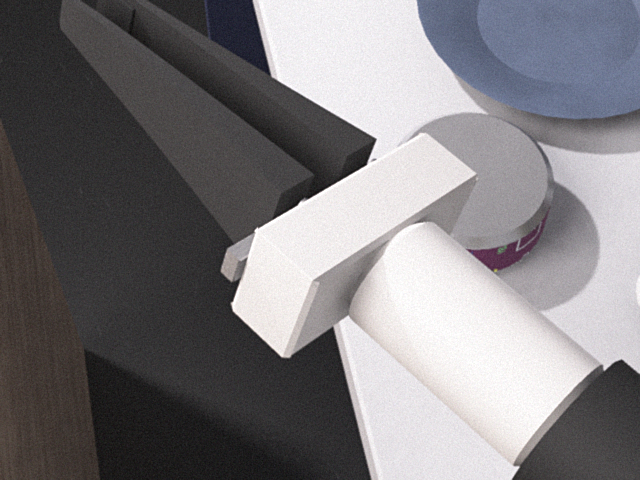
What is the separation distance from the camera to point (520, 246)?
613 mm

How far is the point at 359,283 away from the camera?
37.5 cm

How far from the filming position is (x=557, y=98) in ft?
2.211

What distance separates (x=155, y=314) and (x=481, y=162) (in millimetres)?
840

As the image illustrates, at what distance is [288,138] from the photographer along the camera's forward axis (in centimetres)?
41.1

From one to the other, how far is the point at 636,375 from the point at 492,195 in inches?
10.30

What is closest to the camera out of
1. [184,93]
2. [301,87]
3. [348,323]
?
[184,93]

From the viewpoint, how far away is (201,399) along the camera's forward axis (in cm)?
135.1

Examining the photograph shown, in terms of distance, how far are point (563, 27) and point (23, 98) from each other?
1.010 meters

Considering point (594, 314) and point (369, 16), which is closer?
point (594, 314)

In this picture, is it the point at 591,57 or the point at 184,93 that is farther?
the point at 591,57

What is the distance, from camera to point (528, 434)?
1.153 feet

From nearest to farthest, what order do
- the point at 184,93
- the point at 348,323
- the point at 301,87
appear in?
the point at 184,93 → the point at 348,323 → the point at 301,87

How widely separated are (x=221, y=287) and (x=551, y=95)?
800 mm

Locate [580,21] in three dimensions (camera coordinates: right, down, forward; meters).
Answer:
(0.154, -0.129, 0.715)

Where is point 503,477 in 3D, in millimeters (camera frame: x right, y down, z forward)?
(86, 112, 571)

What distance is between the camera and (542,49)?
0.703m

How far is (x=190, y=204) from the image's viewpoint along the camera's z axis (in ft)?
4.879

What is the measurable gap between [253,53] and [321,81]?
0.489 meters

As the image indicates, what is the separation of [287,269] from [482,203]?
268 millimetres

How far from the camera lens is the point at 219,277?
4.703 ft

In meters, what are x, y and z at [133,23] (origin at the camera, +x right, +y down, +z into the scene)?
(-0.068, -0.079, 0.442)

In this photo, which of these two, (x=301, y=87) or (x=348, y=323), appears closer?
(x=348, y=323)
